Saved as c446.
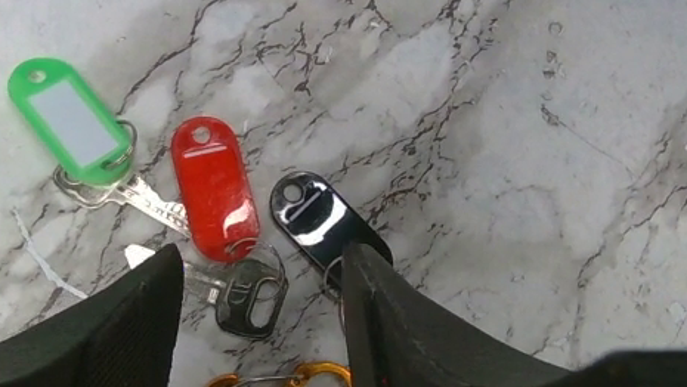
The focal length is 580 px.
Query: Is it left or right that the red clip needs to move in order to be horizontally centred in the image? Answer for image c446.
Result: Right
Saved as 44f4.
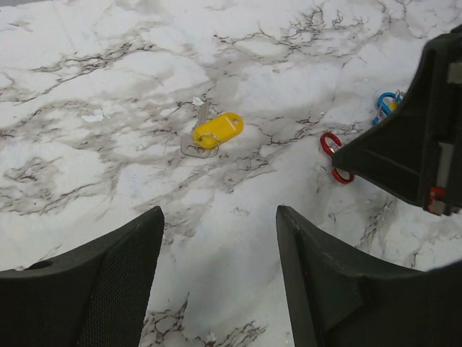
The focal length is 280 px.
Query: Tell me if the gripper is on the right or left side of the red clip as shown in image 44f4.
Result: Left
